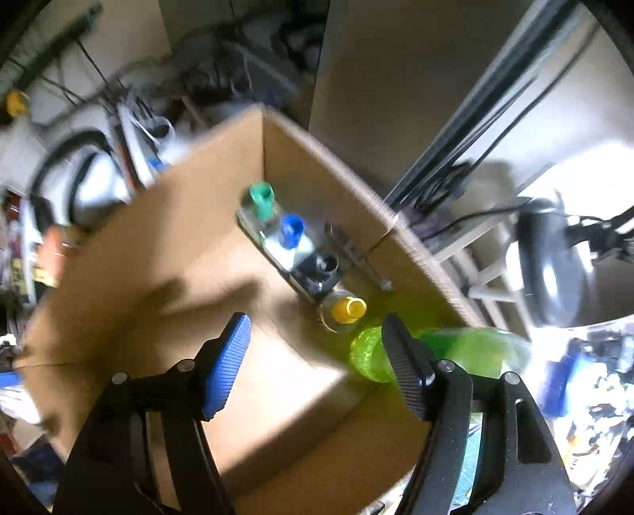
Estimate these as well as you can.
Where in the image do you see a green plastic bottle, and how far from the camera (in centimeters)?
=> [367, 353], 23.8 cm
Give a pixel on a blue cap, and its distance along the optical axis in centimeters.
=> [292, 232], 23.6 cm
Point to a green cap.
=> [262, 198]
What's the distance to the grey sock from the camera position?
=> I don't see the grey sock anywhere in the frame.
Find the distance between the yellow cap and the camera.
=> about 20.5 cm
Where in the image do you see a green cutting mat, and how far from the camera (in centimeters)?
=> I can't spot any green cutting mat.
